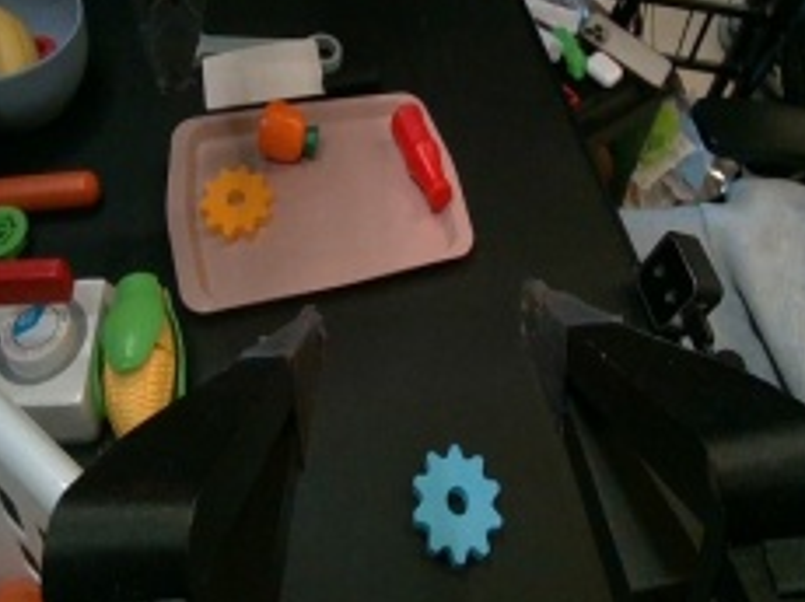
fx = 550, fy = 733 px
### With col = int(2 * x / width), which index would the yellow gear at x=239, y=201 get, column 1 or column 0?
Column 0.

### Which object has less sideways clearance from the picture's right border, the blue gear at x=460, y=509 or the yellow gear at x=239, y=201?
The blue gear.

